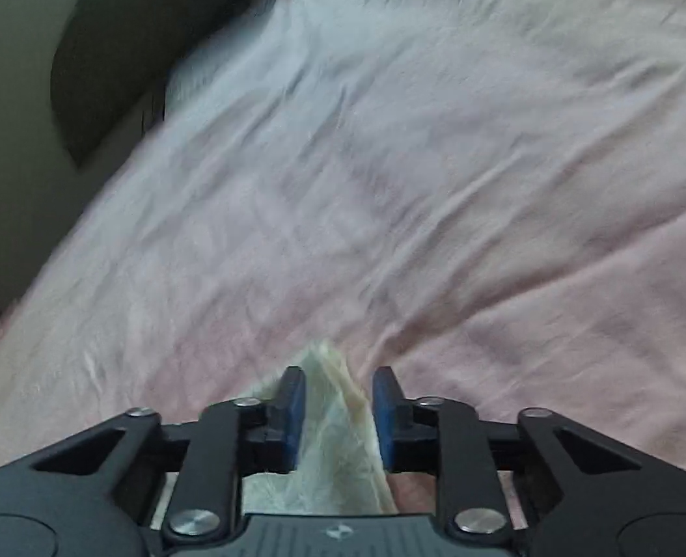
| the spot at (504, 88) camera depth | 21.1 cm. |
| sensor-to-spot at (110, 324) distance | 38.0 cm. |
| measured depth of the spot at (47, 256) | 141.9 cm. |
| lens-to-spot at (623, 469) distance | 6.7 cm. |
| camera range to the spot at (462, 166) | 19.9 cm. |
| the spot at (575, 17) camera range | 21.0 cm. |
| the spot at (681, 150) distance from viewpoint | 13.0 cm. |
| the spot at (681, 150) ↔ the spot at (504, 88) distance | 10.1 cm. |
